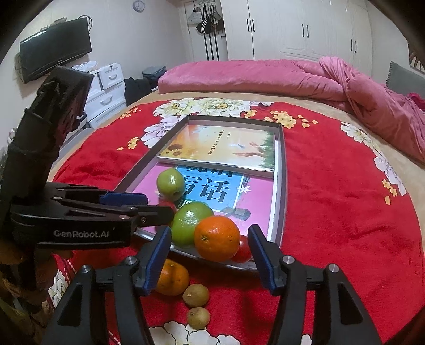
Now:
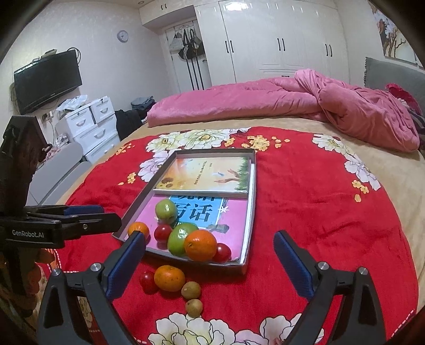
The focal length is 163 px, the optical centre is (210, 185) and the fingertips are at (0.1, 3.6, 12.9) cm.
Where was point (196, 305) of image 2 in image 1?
[202, 318]
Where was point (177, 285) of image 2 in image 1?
[178, 289]
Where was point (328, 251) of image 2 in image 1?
[359, 255]
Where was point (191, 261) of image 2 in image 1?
[201, 259]
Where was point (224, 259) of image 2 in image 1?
[245, 258]
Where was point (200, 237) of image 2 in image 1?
[218, 228]
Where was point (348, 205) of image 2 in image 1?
[379, 205]
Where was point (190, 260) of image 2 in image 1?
[200, 258]
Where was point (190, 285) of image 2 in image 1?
[196, 290]
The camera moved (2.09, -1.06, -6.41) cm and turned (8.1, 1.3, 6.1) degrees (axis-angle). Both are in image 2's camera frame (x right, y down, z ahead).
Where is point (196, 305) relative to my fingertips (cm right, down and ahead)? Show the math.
In image 1: (202, 318)
Lens distortion: too large to triangulate
Estimated depth ≈ 15.8 cm
Right of the camera ≈ -1.8 cm
Down from the camera ≈ 14.6 cm
From the fingertips = (right, down, depth) − fingertips = (-1.8, 14.6, 15.8) − (0.1, 3.6, 12.9) = (-1.9, 11.0, 2.9) cm
If I closed now, would that point be between the fingertips? no
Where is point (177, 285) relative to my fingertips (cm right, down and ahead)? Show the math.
In image 1: (178, 289)
Lens distortion: large, but it has little effect on this depth
Corrected for the turn = (178, 289) rotated by (-8.1, -1.3, -6.1) degrees = (184, 329)
Parallax in y = 329 − 285 = 44 px
Pixels from centre = 329 − 185 = 144 px
Depth = (focal length × move down − pixels from centre × move ahead) ÷ parallax = (163 × (-1.06) − 144 × (-6.41)) ÷ 44 = (-172.78 − (-923.04)) ÷ 44 = 750.26 ÷ 44 = 17.1 cm
Right of the camera ≈ -4.2 cm
Down from the camera ≈ 12.3 cm
From the fingertips = (right, down, depth) − fingertips = (-4.2, 12.3, 17.1) − (0.1, 3.6, 12.9) = (-4.3, 8.7, 4.2) cm
If I closed now, would that point be between the fingertips? no
